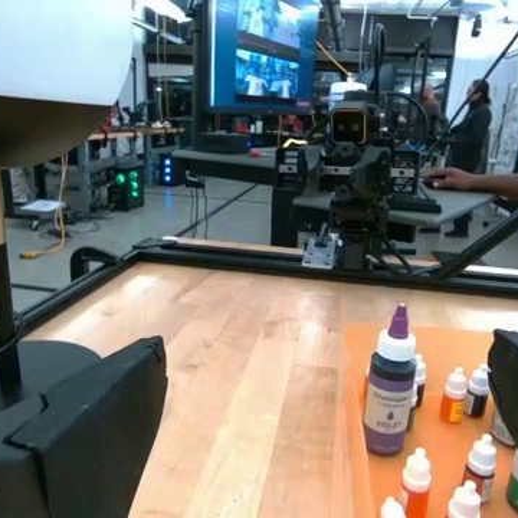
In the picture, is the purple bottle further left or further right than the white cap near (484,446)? left
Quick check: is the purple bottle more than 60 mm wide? nope
